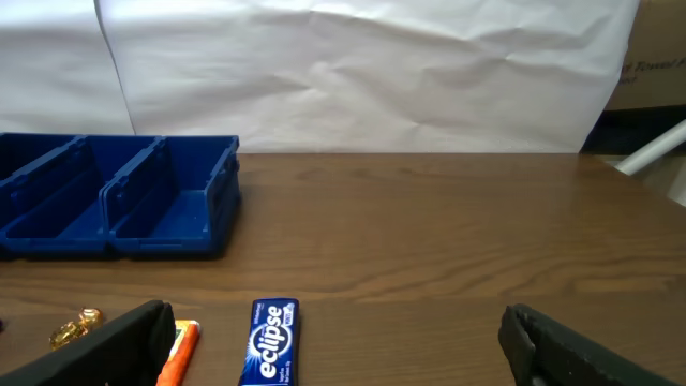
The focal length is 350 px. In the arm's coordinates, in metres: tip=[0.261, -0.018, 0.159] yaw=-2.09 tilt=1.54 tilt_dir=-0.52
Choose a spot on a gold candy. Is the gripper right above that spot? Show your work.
Gold candy: at (74, 328)
Where the gripper would land: below the picture
Error right in the picture ≈ -0.210 m
Error up in the picture ≈ 0.111 m
Picture right, in the arm's axes = (cos(yaw), sin(yaw)) = (cos(-2.09), sin(-2.09)) = (-0.496, -0.868)
Picture up, in the arm's axes = (-sin(yaw), cos(yaw)) = (0.868, -0.496)
Move = error right × picture right + error up × picture up = -0.210 × (-0.496, -0.868) + 0.111 × (0.868, -0.496) = (0.201, 0.127) m
New position = tip + move = (0.261, -0.018) + (0.201, 0.127) = (0.462, 0.109) m
Distance to move = √(0.201² + 0.127²) = 0.238 m
Lined up (within 0.02 m)? 0.238 ≥ 0.02, so no
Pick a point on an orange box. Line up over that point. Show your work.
Orange box: at (180, 349)
Where the gripper would land: below the picture
Error right in the picture ≈ -0.041 m
Error up in the picture ≈ -0.012 m (measured in the arm's xy plane; from this camera angle, the point appears above the landing spot)
Picture right, in the arm's axes = (cos(yaw), sin(yaw)) = (cos(-2.09), sin(-2.09)) = (-0.496, -0.868)
Picture up, in the arm's axes = (-sin(yaw), cos(yaw)) = (0.868, -0.496)
Move = error right × picture right + error up × picture up = -0.041 × (-0.496, -0.868) + (-0.012) × (0.868, -0.496) = (0.010, 0.042) m
New position = tip + move = (0.261, -0.018) + (0.010, 0.042) = (0.271, 0.024) m
Distance to move = √(0.010² + 0.042²) = 0.043 m
Already lined up (within 0.02 m)? 0.043 ≥ 0.02, so no
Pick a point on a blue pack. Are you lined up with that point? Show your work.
Blue pack: at (268, 342)
Where the gripper would land: below the picture
Error right in the picture ≈ -0.052 m
Error up in the picture ≈ 0.097 m
Picture right, in the arm's axes = (cos(yaw), sin(yaw)) = (cos(-2.09), sin(-2.09)) = (-0.496, -0.868)
Picture up, in the arm's axes = (-sin(yaw), cos(yaw)) = (0.868, -0.496)
Move = error right × picture right + error up × picture up = -0.052 × (-0.496, -0.868) + 0.097 × (0.868, -0.496) = (0.110, -0.003) m
New position = tip + move = (0.261, -0.018) + (0.110, -0.003) = (0.371, -0.021) m
Distance to move = √(0.110² + (-0.003)²) = 0.110 m
Lined up (within 0.02 m)? 0.110 ≥ 0.02, so no
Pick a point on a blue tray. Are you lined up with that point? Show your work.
Blue tray: at (172, 198)
Where the gripper would land: below the picture
Error right in the picture ≈ -0.223 m
Error up in the picture ≈ 0.317 m
Picture right, in the arm's axes = (cos(yaw), sin(yaw)) = (cos(-2.09), sin(-2.09)) = (-0.496, -0.868)
Picture up, in the arm's axes = (-sin(yaw), cos(yaw)) = (0.868, -0.496)
Move = error right × picture right + error up × picture up = -0.223 × (-0.496, -0.868) + 0.317 × (0.868, -0.496) = (0.386, 0.036) m
New position = tip + move = (0.261, -0.018) + (0.386, 0.036) = (0.647, 0.018) m
Distance to move = √(0.386² + 0.036²) = 0.388 m
Lined up (within 0.02 m)? 0.388 ≥ 0.02, so no
